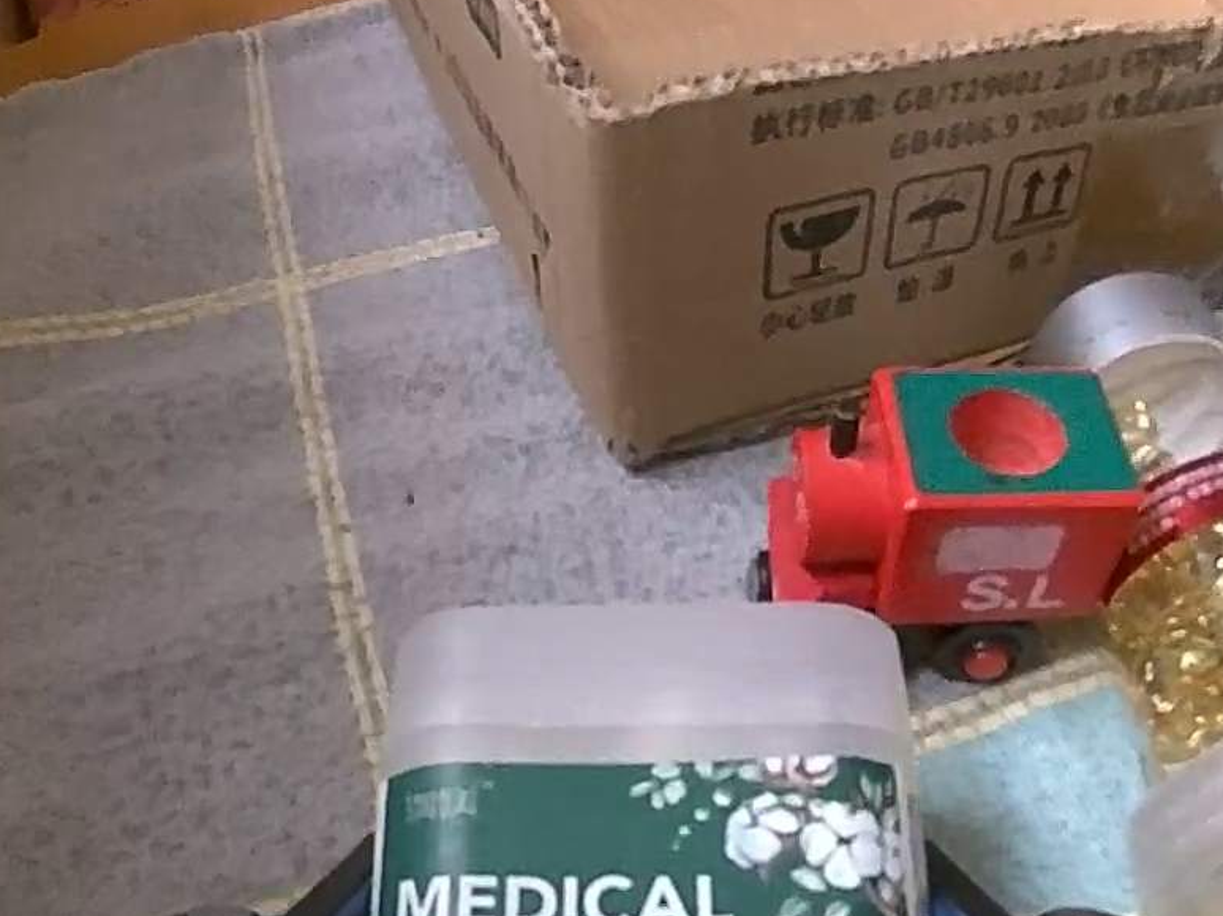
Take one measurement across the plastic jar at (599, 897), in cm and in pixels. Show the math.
True size ~ 5.6 cm
Edge pixels: (373, 898), (923, 896)
Size in pixels = sqrt((923 - 373)**2 + (898 - 896)**2) = 550 px
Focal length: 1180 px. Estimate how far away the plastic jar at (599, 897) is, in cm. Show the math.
Distance = focal length * true size / size in pixels = 1180 * 5.6 / 550 = 12.0 cm
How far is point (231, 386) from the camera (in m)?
0.23
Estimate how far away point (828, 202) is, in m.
0.18
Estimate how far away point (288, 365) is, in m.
0.24
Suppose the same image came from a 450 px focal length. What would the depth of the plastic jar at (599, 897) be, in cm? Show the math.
Distance = focal length * true size / size in pixels = 450 * 5.6 / 550 = 4.6 cm
